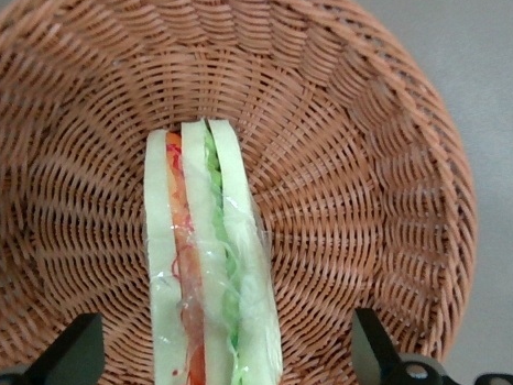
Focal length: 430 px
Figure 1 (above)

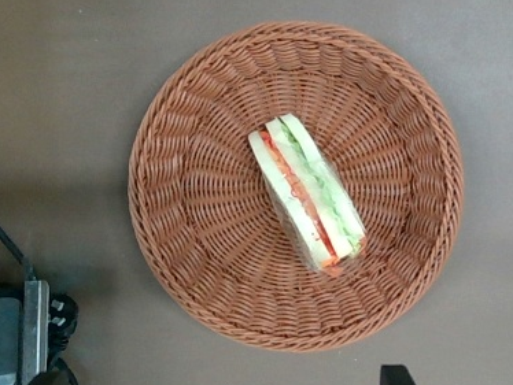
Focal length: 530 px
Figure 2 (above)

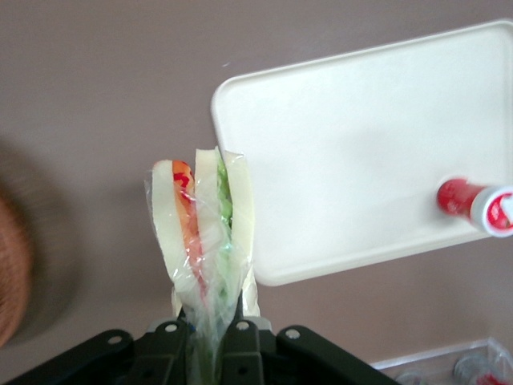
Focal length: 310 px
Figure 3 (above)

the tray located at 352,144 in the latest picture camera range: 15.3 in
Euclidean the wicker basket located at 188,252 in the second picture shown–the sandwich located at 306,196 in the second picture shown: 5.7 in
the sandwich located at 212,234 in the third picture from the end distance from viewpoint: 7.6 in
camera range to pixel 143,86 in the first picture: 9.7 in
